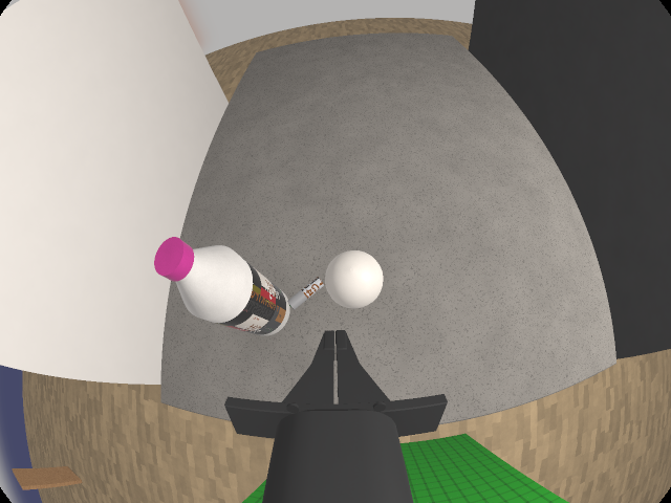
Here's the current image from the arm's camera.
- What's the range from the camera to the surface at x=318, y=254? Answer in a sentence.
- From the viewpoint of this photo, the surface at x=318, y=254 is 34.7 cm away.
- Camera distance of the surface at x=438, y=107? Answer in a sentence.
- The camera is separated from the surface at x=438, y=107 by 44.6 cm.
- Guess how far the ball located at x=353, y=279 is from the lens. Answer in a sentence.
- Seen from the camera, the ball located at x=353, y=279 lies at a depth of 25.8 cm.
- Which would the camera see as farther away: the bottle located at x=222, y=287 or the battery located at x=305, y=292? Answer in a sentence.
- Between the bottle located at x=222, y=287 and the battery located at x=305, y=292, the one lying at greater depth is the battery.
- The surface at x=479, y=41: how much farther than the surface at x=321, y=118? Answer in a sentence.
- The additional distance from the camera to the surface at x=479, y=41, beyond the surface at x=321, y=118, is 11.5 cm.
